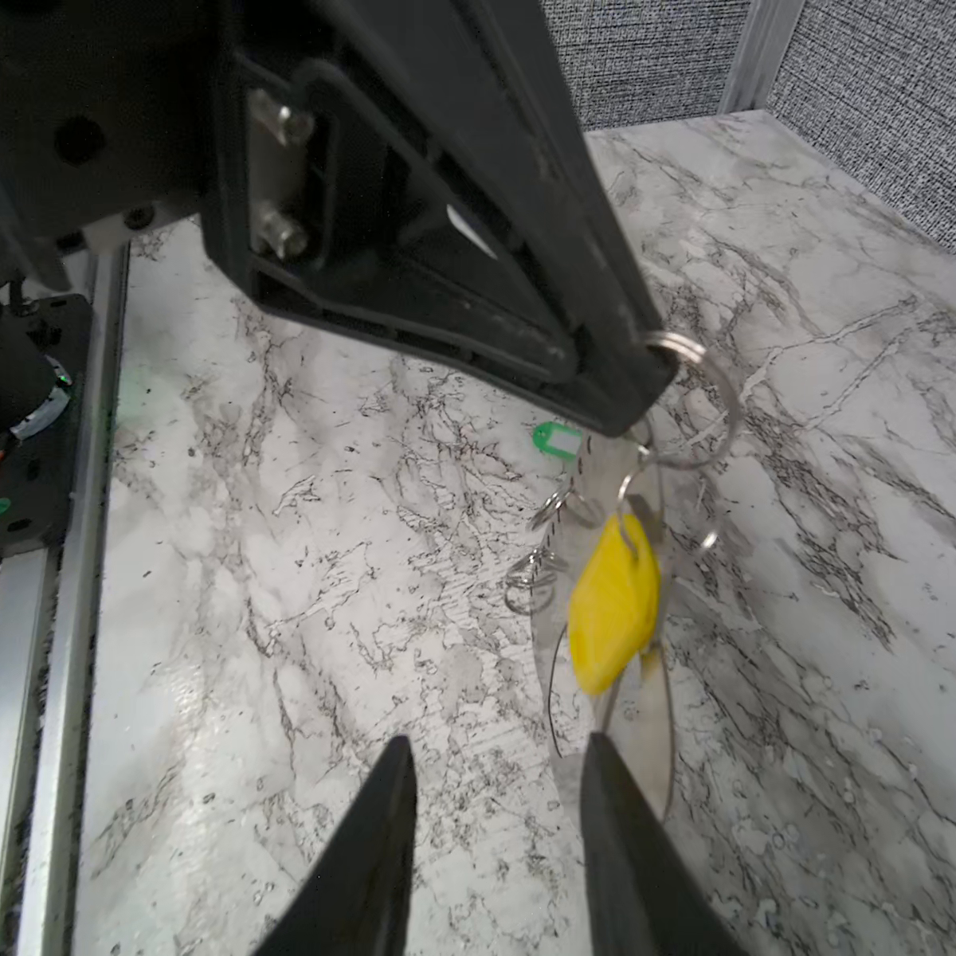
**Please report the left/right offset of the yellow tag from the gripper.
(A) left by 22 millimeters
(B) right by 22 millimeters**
(B) right by 22 millimeters

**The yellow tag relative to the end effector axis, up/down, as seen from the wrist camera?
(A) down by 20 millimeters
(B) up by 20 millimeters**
(B) up by 20 millimeters

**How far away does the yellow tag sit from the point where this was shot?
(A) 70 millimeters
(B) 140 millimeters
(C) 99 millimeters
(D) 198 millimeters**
(C) 99 millimeters

